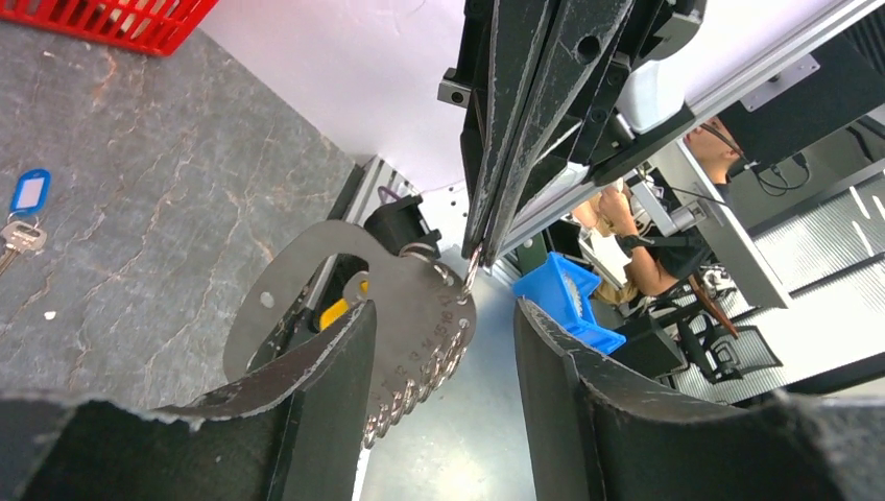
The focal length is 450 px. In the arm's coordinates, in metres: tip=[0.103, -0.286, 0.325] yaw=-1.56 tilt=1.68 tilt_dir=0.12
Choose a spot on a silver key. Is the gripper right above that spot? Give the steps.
Silver key: at (26, 237)
Spot straight below the gripper: below the image
Offset right in the image ≈ -0.165 m
Offset up in the image ≈ 0.171 m
Image right, in the arm's axes = (cos(yaw), sin(yaw)) = (cos(-1.56), sin(-1.56)) = (0.011, -1.000)
Image up, in the arm's axes = (-sin(yaw), cos(yaw)) = (1.000, 0.011)
Move = offset right × image right + offset up × image up = -0.165 × (0.011, -1.000) + 0.171 × (1.000, 0.011) = (0.169, 0.167) m
Target = tip + move = (0.103, -0.286) + (0.169, 0.167) = (0.272, -0.119) m
Distance to move = √(0.169² + 0.167²) = 0.238 m
Lined up (within 0.02 m)? 0.238 ≥ 0.02, so no
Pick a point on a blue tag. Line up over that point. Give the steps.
Blue tag: at (31, 188)
Spot straight below the gripper: below the image
Offset right in the image ≈ -0.186 m
Offset up in the image ≈ 0.207 m
Image right, in the arm's axes = (cos(yaw), sin(yaw)) = (cos(-1.56), sin(-1.56)) = (0.011, -1.000)
Image up, in the arm's axes = (-sin(yaw), cos(yaw)) = (1.000, 0.011)
Move = offset right × image right + offset up × image up = -0.186 × (0.011, -1.000) + 0.207 × (1.000, 0.011) = (0.205, 0.188) m
Target = tip + move = (0.103, -0.286) + (0.205, 0.188) = (0.308, -0.098) m
Distance to move = √(0.205² + 0.188²) = 0.278 m
Lined up before moving (within 0.02 m)? 0.278 ≥ 0.02, so no
